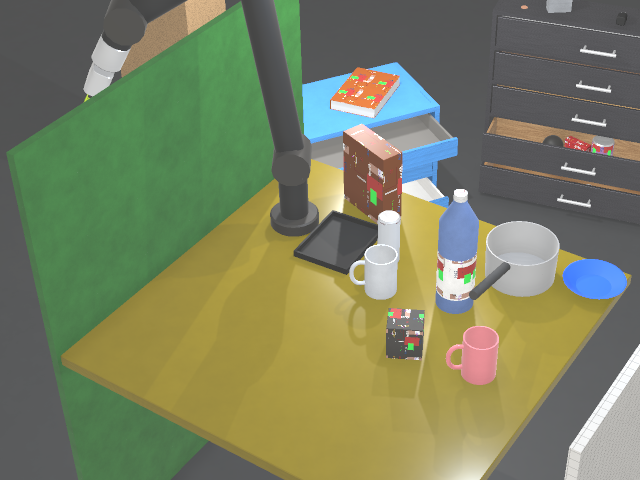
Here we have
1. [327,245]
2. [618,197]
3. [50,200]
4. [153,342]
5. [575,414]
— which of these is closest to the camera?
[50,200]

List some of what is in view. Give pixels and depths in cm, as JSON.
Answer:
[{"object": "box", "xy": [405, 334], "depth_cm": 260.5}, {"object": "pot", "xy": [520, 251], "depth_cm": 293.0}]

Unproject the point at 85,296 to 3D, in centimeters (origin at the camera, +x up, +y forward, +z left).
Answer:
(-12.6, 269.0, 52.4)

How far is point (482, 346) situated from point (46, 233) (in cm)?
96.0

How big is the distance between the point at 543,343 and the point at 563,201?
1.528 metres

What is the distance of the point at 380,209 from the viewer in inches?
118.18

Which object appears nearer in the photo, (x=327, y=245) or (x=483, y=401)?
(x=483, y=401)

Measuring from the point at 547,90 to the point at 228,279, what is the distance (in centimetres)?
164.7

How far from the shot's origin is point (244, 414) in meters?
2.530

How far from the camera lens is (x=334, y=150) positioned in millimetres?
3889

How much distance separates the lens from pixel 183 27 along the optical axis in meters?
3.830

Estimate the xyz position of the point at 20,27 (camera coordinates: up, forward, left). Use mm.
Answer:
(951, 5382, 1340)

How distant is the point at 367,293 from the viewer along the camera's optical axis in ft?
9.260

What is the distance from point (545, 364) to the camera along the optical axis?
8.621 feet

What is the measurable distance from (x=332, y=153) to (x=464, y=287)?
49.25 inches

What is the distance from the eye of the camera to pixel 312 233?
9.813 ft

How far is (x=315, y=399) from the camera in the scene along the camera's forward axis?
2.560 meters

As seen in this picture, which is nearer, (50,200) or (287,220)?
(50,200)
